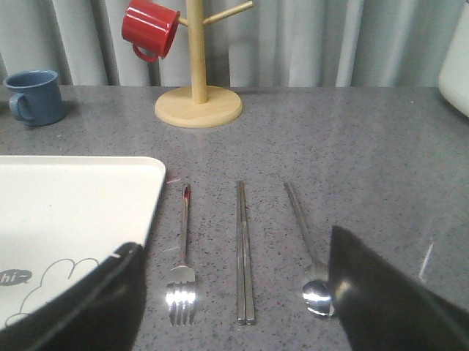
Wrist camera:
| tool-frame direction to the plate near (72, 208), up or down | Down |
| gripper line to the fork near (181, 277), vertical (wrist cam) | 133 mm down |
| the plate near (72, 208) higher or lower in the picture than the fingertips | Higher |
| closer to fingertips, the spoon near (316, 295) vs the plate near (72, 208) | The spoon |
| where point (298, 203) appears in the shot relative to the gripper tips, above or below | Above |
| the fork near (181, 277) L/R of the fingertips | Left |
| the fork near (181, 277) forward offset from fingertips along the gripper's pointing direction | 167 mm |
